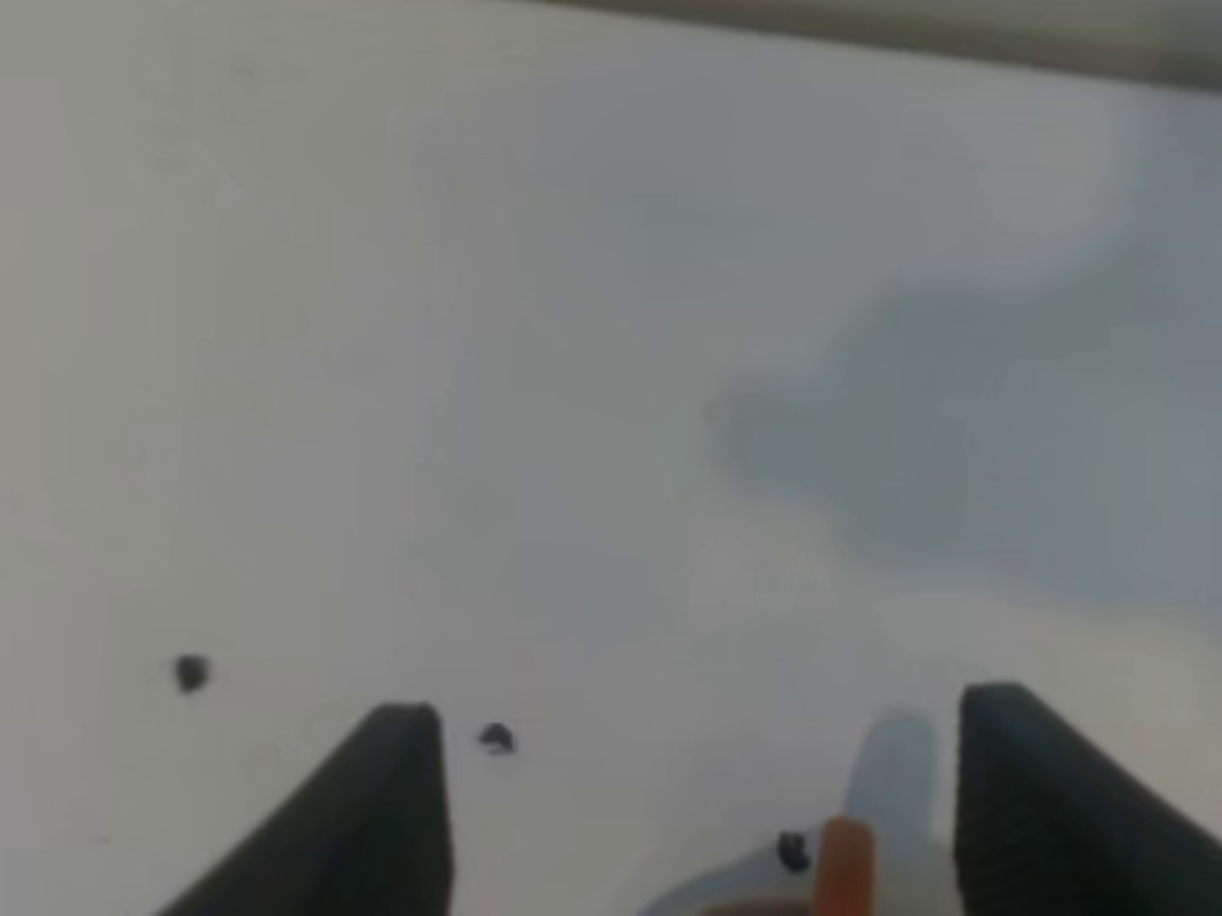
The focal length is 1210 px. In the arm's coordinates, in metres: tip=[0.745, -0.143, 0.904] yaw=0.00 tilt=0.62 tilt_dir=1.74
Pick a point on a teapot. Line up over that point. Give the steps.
Teapot: at (846, 862)
Spot straight below the gripper: (743, 725)
Gap right in the picture ≈ 0.021 m
Gap up in the picture ≈ -0.028 m
Picture right, in the arm's axes = (cos(yaw), sin(yaw)) = (cos(0.00), sin(0.00)) = (1.000, 0.000)
Picture up, in the arm's axes = (-sin(yaw), cos(yaw)) = (0.000, 1.000)
Move = gap right * picture right + gap up * picture up = 0.021 * (1.000, 0.000) + (-0.028) * (0.000, 1.000) = (0.021, -0.028) m
Target = tip + move = (0.745, -0.143) + (0.021, -0.028) = (0.766, -0.171) m
Distance to move = sqrt(0.021^2 + (-0.028)^2) = 0.035 m
Lined up to begin with (within 0.02 m)? 0.035 >= 0.02, so no
